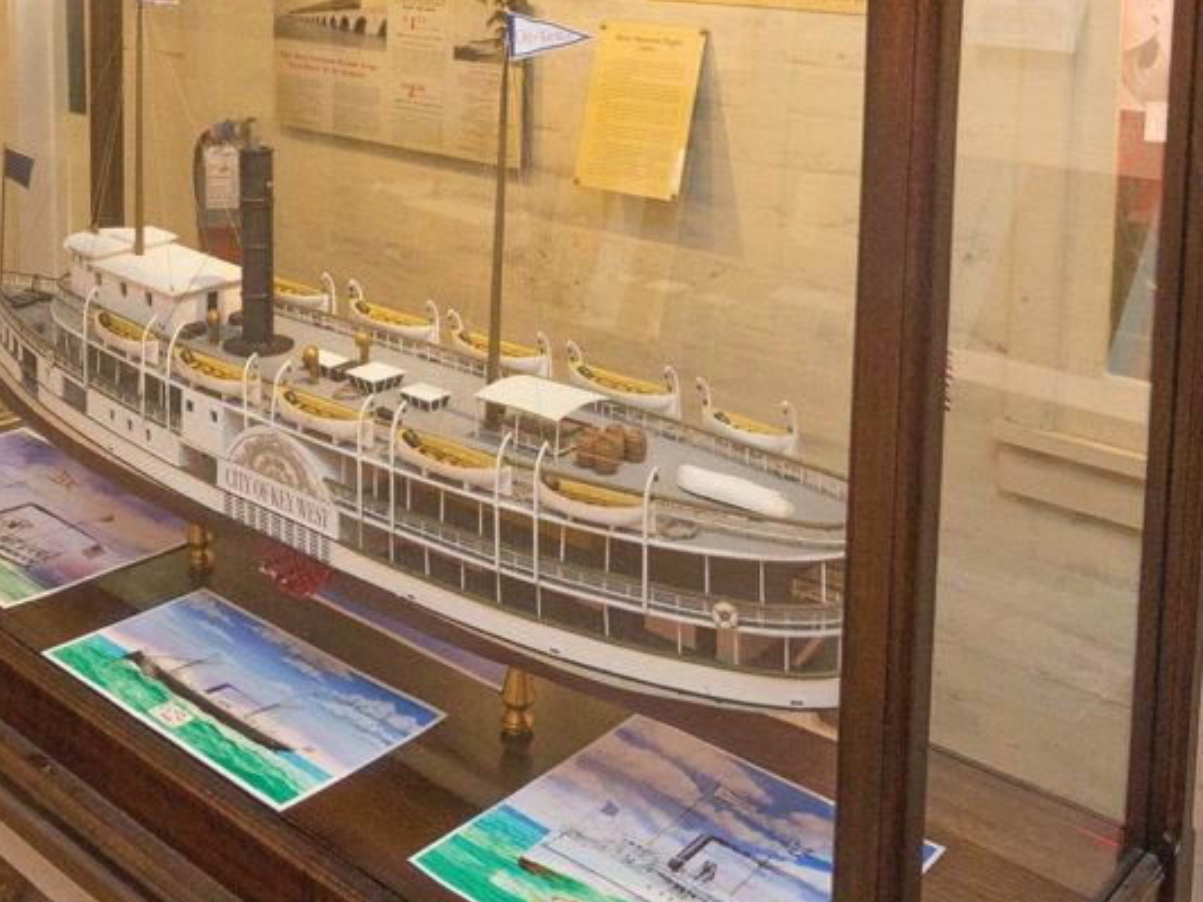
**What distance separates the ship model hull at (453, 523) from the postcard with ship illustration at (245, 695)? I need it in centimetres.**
36

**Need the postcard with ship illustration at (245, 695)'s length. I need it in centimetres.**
35

